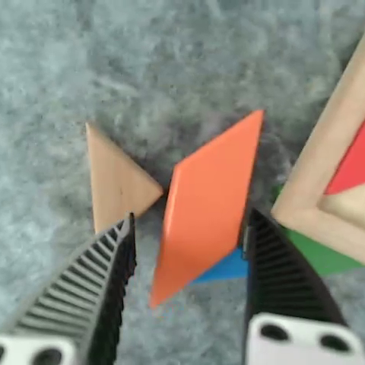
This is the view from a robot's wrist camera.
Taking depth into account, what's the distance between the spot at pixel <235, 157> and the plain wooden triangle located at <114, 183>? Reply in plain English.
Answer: Straight line: 4.2 cm.
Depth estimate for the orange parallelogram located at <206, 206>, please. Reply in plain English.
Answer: Its depth is about 11.4 cm.
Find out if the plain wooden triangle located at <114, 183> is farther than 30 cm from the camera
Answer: nope
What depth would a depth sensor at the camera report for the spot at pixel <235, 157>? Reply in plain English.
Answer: 11.2 cm, roughly.
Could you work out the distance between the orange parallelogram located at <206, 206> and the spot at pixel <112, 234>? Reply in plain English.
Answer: About 3.2 cm.
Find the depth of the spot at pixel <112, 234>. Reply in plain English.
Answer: About 11.1 cm from the camera.
